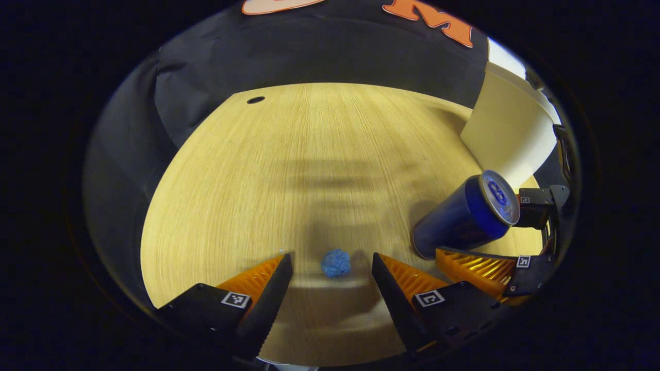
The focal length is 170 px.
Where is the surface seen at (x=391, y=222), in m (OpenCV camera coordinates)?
(0.068, 0.042, 0.171)

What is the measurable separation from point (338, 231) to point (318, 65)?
0.482 m

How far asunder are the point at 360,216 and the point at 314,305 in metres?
0.117

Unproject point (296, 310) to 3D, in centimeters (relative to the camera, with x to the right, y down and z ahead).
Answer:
(-3.1, 12.9, 11.3)

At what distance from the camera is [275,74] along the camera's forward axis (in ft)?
1.149

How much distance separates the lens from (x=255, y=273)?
0.094 meters

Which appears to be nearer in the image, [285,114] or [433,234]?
[433,234]

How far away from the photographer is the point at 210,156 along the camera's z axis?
23.0cm

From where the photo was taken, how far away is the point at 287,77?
368 mm

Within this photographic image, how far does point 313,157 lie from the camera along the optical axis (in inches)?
8.90

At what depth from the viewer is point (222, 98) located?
36.5 cm

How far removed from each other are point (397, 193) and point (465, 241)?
112 mm

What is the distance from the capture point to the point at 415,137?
0.266 m

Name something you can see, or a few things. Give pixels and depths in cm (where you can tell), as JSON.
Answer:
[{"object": "cream-white desktop garbage bin", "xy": [508, 129]}, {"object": "pale wood-grain tabletop", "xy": [289, 170], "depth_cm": 21.2}]

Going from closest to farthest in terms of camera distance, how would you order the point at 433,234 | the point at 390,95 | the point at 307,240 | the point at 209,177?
the point at 433,234 < the point at 307,240 < the point at 209,177 < the point at 390,95

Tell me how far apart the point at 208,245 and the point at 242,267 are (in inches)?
2.24

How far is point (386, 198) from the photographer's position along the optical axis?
0.190 metres

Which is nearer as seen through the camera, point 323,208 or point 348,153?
point 323,208
